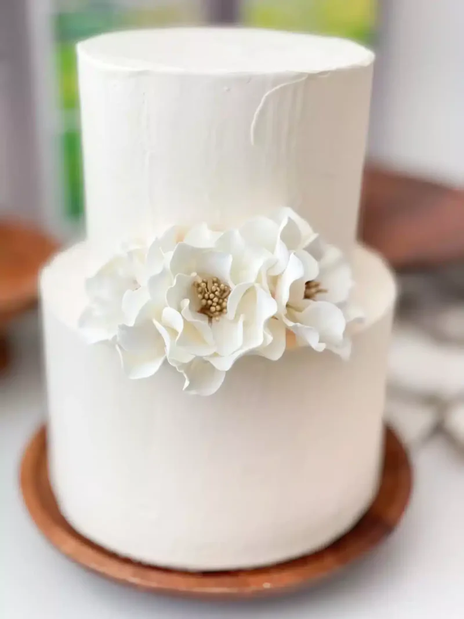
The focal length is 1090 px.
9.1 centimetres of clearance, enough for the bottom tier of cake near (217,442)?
No.
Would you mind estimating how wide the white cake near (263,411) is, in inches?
8 inches.
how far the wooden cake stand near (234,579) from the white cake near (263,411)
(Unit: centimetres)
11 centimetres.
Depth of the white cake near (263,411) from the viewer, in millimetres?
601 millimetres.
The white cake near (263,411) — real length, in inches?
12 inches.
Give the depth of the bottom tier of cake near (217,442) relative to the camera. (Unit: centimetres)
60 centimetres.
